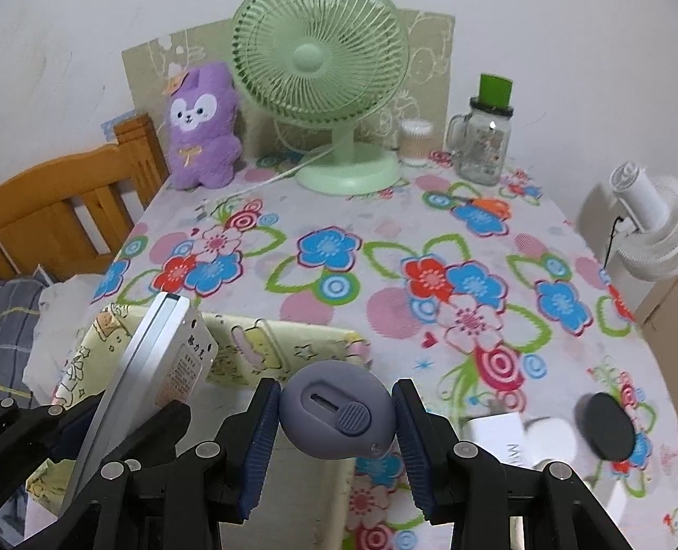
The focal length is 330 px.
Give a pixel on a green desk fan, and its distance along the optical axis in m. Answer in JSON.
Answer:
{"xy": [320, 70], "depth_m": 0.313}

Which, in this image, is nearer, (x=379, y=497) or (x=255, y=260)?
(x=379, y=497)

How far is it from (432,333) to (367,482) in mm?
151

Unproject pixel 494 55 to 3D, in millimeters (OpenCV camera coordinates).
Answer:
(289, -420, 459)

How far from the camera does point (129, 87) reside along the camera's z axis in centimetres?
45.8

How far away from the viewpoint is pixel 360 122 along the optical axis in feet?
1.87

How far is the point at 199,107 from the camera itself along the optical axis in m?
0.45

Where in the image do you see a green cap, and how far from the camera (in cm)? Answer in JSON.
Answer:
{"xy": [495, 91], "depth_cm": 39.7}

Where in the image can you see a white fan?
[657,226]

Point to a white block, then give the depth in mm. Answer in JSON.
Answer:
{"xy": [508, 438], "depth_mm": 195}

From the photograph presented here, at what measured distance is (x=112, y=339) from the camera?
0.20 meters

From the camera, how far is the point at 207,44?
432mm

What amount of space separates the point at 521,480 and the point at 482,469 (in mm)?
14

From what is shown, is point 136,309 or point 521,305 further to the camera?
point 521,305

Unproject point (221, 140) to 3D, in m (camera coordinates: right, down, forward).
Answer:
(-0.190, -0.225, 0.482)

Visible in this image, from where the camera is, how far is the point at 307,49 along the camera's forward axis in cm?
29.3

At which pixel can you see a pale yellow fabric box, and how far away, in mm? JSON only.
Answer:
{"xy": [285, 345], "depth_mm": 194}

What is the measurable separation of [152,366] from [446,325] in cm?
26.3

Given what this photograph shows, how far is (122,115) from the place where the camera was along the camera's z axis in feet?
1.62

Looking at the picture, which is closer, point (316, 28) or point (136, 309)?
point (136, 309)

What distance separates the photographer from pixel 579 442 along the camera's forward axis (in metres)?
0.20

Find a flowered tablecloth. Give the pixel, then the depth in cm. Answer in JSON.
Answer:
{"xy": [445, 240], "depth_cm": 39.8}

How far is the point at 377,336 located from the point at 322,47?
0.31 m
